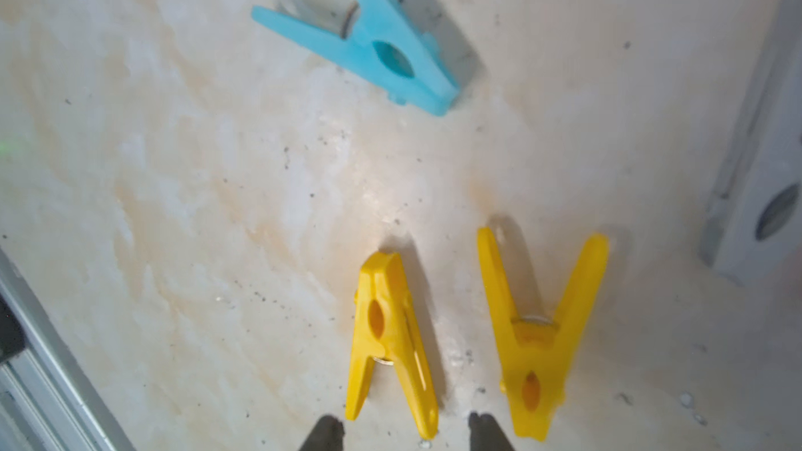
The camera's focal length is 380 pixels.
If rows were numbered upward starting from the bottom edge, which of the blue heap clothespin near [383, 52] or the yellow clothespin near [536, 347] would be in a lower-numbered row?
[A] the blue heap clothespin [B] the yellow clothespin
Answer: B
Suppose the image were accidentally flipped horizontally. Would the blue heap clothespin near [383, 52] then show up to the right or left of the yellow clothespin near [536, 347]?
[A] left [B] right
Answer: B
